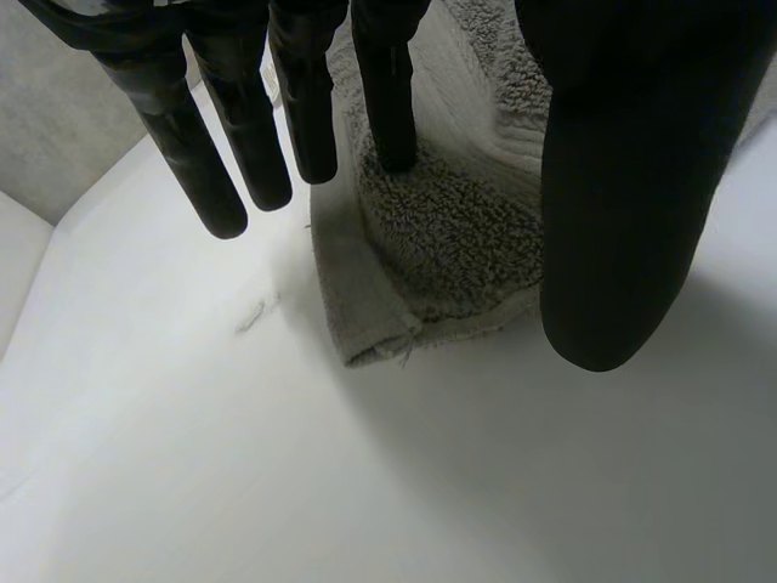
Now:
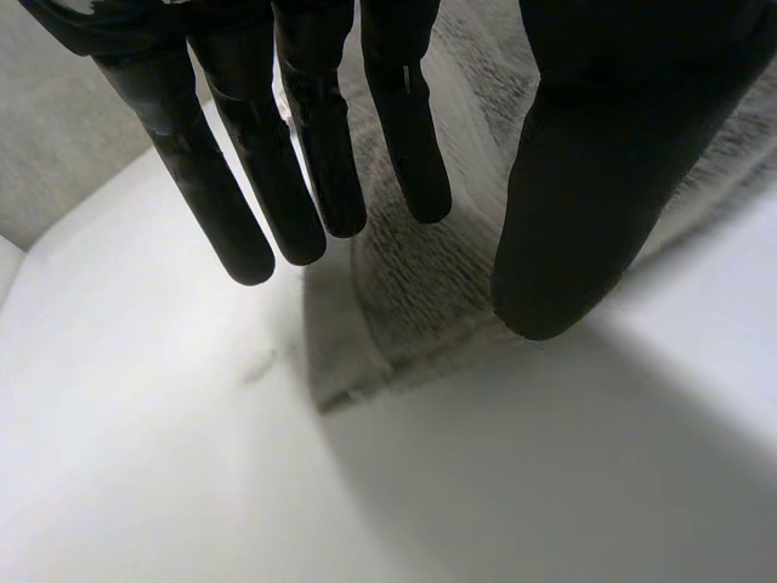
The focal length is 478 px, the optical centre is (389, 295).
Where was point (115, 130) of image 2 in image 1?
[129, 101]
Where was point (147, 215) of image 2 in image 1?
[158, 183]
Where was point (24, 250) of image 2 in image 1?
[53, 225]
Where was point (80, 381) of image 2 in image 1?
[96, 341]
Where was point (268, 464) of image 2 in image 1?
[252, 407]
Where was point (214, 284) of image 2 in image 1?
[213, 244]
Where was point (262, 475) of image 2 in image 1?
[247, 417]
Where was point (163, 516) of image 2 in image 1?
[161, 457]
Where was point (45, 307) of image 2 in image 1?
[69, 276]
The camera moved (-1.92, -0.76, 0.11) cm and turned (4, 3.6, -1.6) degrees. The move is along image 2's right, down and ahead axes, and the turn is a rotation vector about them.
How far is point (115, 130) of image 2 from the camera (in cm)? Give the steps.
In image 1: (129, 101)
Lens distortion: small
With the camera's turn undone = (129, 101) rotated by (-4, -3.6, 1.6) degrees = (101, 125)
Disparity in x = 101 - 115 = -14 px
Pixels from centre = 101 - 389 = -288 px
Depth = (focal length * move right - pixels from centre * move ahead) / disparity = (478 * (-1.92) - (-288) * 0.11) / (-14) = (-917.76 - (-31.68)) / (-14) = -886.08 / (-14) = 63.3 cm
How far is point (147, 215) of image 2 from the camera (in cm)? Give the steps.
In image 1: (158, 183)
Lens distortion: small
With the camera's turn undone = (158, 183) rotated by (-4, -3.6, 1.6) degrees = (126, 208)
Disparity in x = 126 - 147 = -21 px
Pixels from centre = 126 - 389 = -263 px
Depth = (focal length * move right - pixels from centre * move ahead) / disparity = (478 * (-1.92) - (-263) * 0.11) / (-21) = (-917.76 - (-28.93)) / (-21) = -888.83 / (-21) = 42.3 cm
